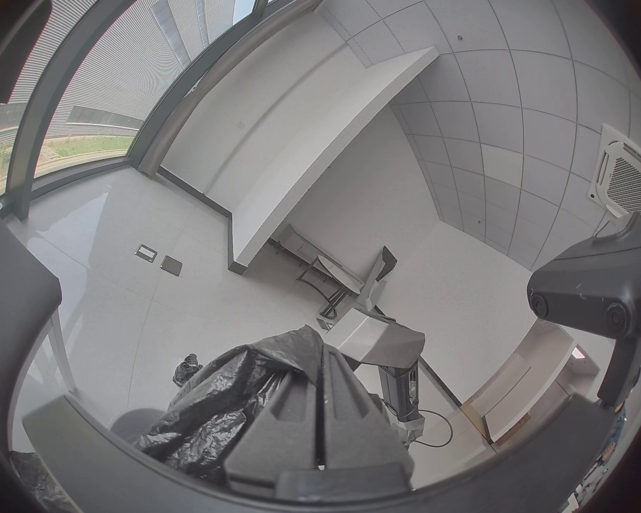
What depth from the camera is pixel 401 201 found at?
335.9cm

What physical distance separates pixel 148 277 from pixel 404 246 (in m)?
4.317

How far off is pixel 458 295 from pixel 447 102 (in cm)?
337.1

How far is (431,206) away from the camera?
3.785m

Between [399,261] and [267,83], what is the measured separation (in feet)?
13.749

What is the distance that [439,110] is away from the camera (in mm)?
1706

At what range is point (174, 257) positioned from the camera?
0.985 meters

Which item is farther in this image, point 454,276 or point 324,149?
point 454,276

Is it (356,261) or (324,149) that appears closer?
(324,149)

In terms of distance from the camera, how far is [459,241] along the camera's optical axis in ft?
11.778

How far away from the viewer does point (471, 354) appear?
8.676 ft

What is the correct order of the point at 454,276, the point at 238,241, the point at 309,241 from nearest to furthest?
1. the point at 238,241
2. the point at 309,241
3. the point at 454,276

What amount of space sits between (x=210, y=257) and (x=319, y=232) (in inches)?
73.53

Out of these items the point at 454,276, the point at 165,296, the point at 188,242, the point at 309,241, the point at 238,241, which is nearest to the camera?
the point at 165,296

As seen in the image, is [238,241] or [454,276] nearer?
[238,241]

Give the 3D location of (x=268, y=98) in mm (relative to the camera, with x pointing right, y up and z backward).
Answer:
(-611, 1899, -1744)

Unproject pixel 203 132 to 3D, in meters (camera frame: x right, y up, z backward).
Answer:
(-1.346, 1.440, -1.644)

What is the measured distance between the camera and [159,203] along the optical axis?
125.3 cm

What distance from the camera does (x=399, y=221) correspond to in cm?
359.1

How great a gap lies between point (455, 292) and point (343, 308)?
250.2 centimetres

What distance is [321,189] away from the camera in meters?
2.606

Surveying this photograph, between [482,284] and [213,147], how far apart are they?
16.416 ft

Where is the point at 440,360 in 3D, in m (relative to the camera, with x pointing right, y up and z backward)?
(2.362, -2.037, -2.972)
